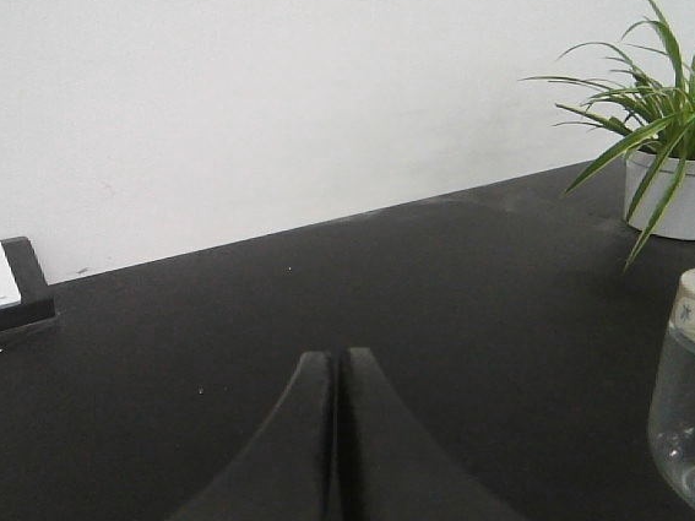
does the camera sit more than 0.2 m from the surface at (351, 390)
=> nope
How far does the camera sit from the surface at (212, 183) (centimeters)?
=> 85.3 cm
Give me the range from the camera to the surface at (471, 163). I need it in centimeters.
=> 122.2 cm
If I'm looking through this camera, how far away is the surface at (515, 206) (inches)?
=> 44.3 in
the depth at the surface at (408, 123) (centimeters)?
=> 105.8 cm
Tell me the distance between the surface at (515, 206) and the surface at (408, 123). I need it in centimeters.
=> 25.6 cm
